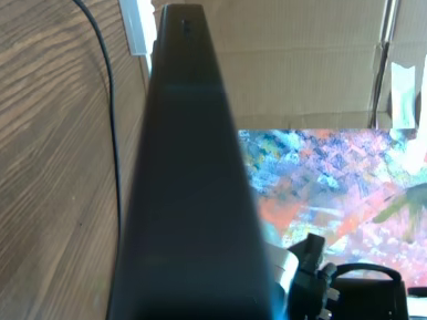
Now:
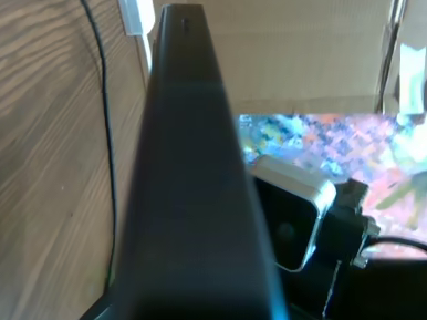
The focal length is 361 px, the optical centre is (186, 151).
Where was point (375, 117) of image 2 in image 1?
[369, 132]
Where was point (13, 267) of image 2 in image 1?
[29, 271]
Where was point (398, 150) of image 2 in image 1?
[392, 164]
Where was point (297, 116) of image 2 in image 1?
[293, 131]
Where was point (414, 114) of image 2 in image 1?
[406, 129]
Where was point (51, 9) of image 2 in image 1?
[65, 33]
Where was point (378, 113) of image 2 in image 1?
[372, 128]
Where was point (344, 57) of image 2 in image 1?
[338, 74]
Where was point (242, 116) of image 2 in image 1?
[241, 131]
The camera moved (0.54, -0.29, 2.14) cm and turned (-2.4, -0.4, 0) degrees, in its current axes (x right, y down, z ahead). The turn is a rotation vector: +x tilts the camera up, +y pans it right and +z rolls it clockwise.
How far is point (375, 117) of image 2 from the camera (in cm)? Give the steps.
Match in image 1: (369, 132)
Lens distortion: small
Corrected for the turn = (369, 132) rotated by (2.4, 0.4, 0) degrees = (373, 117)
Parallax in x = 373 - 375 = -2 px, too small to triangulate
Depth by eye ≈ 89.0 cm
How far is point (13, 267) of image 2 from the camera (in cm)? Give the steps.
Match in image 1: (29, 271)
Lens distortion: small
Corrected for the turn = (29, 271) rotated by (2.4, 0.4, 0) degrees = (34, 254)
Parallax in x = 34 - 13 = 21 px
Pixels from centre = 34 - 186 = -152 px
Depth = (focal length * move right - pixels from centre * move ahead) / parallax = (361 * 0.54 - (-152) * 2.14) / 21 = (194.94 - (-325.28)) / 21 = 520.22 / 21 = 24.8 cm
